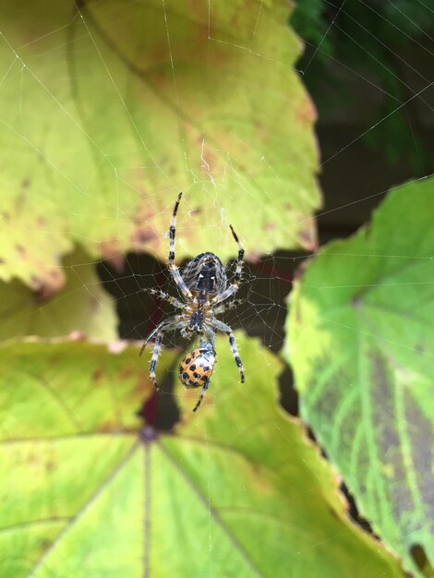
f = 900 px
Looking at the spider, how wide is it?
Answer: 0.5 inches
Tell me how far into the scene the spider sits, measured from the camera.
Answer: 5.5 inches
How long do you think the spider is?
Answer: 1.3 inches
